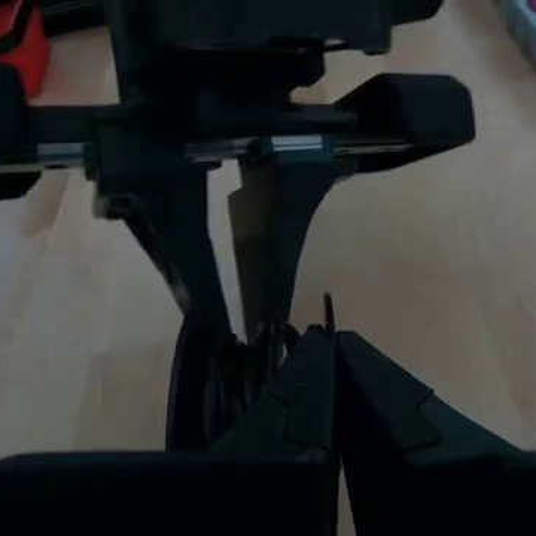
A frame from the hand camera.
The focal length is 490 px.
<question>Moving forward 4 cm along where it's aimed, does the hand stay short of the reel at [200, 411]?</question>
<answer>No</answer>
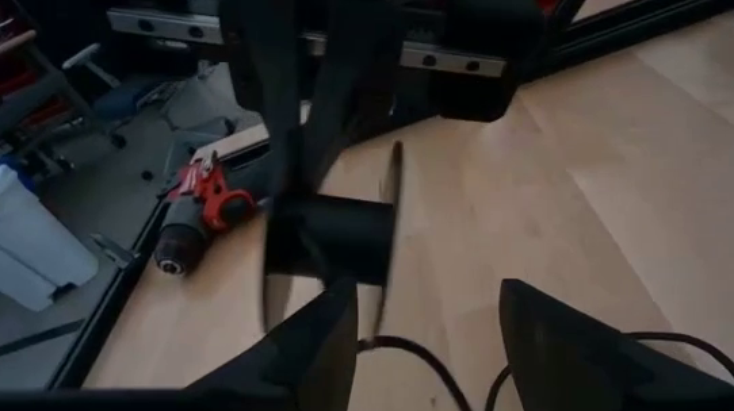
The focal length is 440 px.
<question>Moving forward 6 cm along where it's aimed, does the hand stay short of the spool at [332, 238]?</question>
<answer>No</answer>
